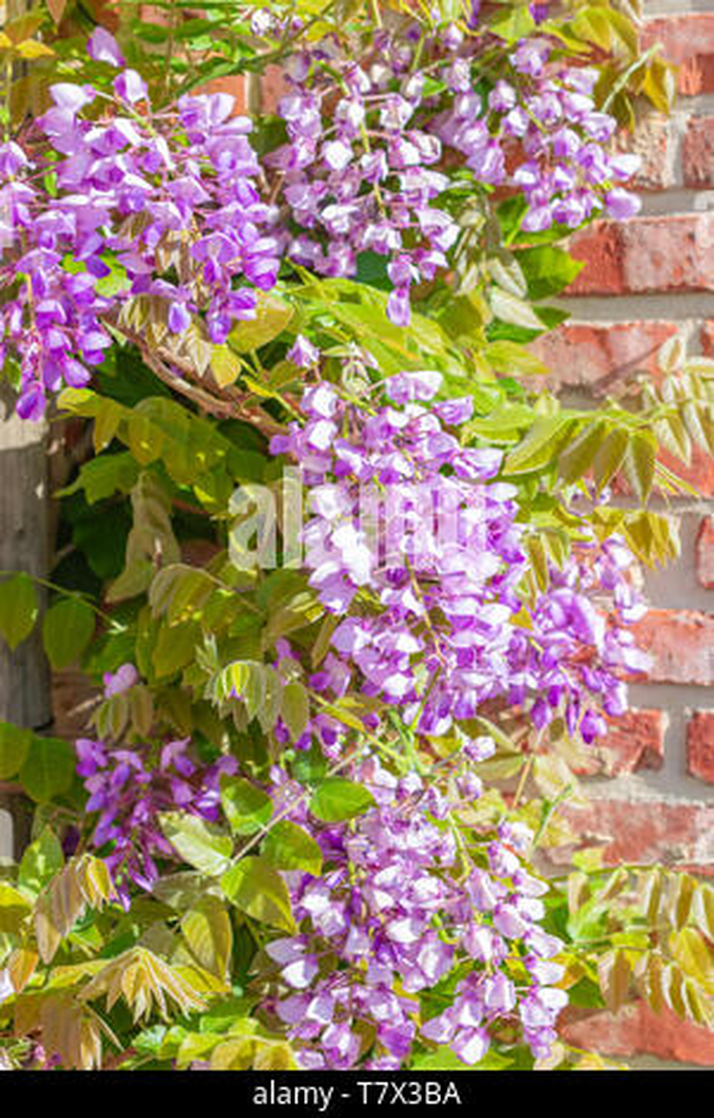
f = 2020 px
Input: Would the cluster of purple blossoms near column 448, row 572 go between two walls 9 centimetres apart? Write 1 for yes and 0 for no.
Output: 0
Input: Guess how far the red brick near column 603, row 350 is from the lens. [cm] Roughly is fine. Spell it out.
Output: one hundred eighty-eight centimetres
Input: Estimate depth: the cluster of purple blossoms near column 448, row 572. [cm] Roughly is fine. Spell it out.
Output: one hundred forty-eight centimetres
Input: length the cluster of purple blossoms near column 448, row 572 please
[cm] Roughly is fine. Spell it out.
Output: thirty-four centimetres
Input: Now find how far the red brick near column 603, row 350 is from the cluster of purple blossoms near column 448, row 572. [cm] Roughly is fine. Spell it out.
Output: forty-eight centimetres
